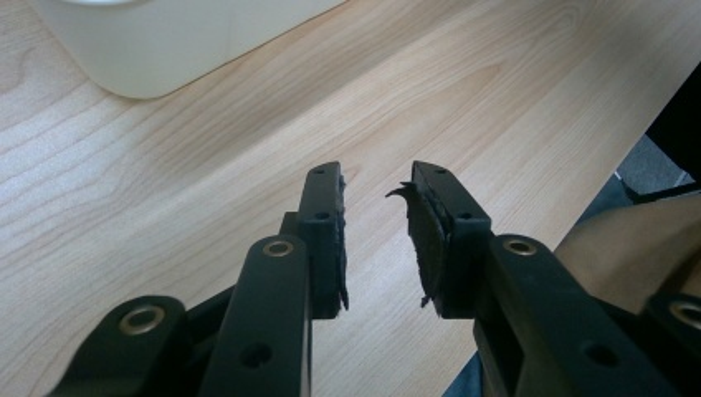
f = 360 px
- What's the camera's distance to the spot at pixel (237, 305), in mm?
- About 61 mm
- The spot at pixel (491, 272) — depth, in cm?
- About 7.4 cm
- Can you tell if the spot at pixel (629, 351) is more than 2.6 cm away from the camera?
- Yep
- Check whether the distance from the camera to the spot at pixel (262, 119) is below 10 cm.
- Nope
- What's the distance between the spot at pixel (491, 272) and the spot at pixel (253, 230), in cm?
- About 13.0 cm
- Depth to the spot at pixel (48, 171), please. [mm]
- About 154 mm
